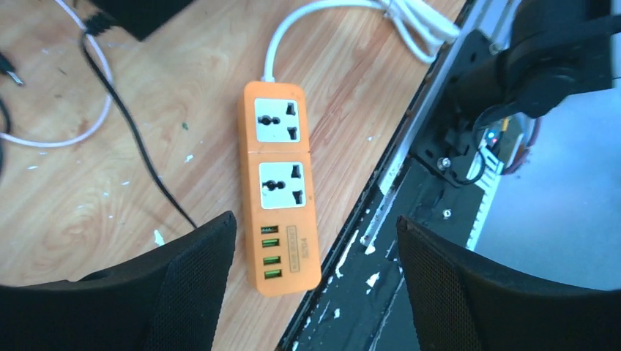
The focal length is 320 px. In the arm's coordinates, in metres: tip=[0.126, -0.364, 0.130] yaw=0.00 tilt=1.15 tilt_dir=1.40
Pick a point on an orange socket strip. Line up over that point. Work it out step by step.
Orange socket strip: pixel (274, 145)
Where the gripper would land: (272, 230)
Error right in the picture ≈ -0.002 m
Error up in the picture ≈ 0.063 m
Picture right, in the arm's axes = (cos(yaw), sin(yaw)) = (cos(0.00), sin(0.00)) = (1.000, 0.000)
Picture up, in the arm's axes = (-sin(yaw), cos(yaw)) = (0.000, 1.000)
Move = error right × picture right + error up × picture up = -0.002 × (1.000, 0.000) + 0.063 × (0.000, 1.000) = (-0.002, 0.063) m
New position = tip + move = (0.126, -0.364) + (-0.002, 0.063) = (0.124, -0.301) m
Length of the move = √((-0.002)² + 0.063²) = 0.063 m
Lined up before the move (within 0.02 m)? 0.063 ≥ 0.02, so no
